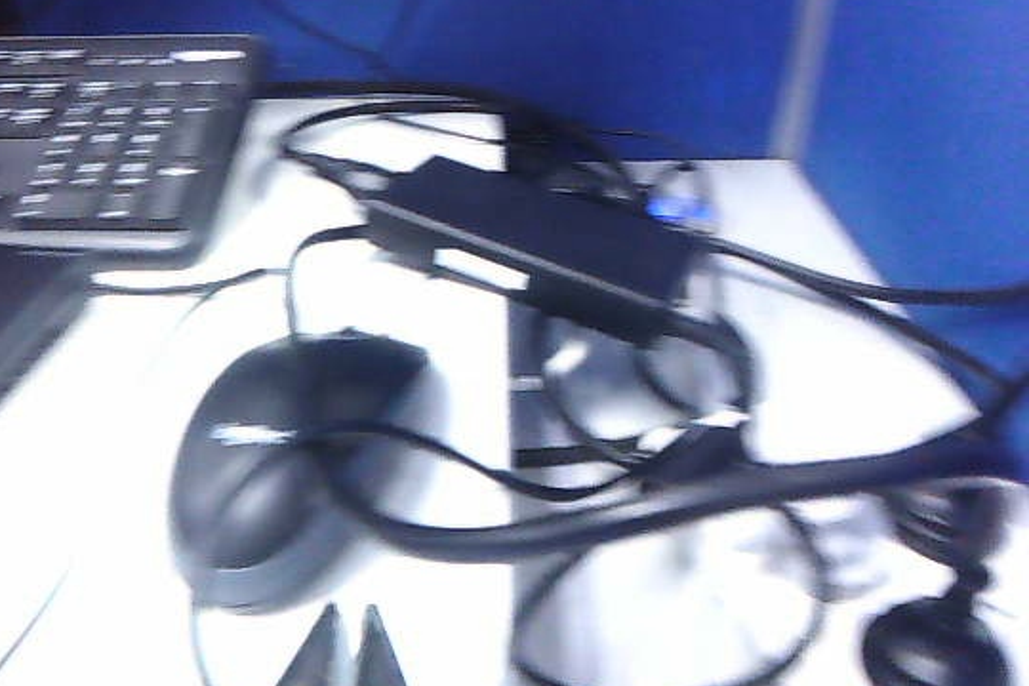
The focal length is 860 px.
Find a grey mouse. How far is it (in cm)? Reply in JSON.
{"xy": [256, 526], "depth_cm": 20.6}
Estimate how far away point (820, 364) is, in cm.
40.3
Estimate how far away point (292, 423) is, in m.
0.22
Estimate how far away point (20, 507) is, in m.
0.25
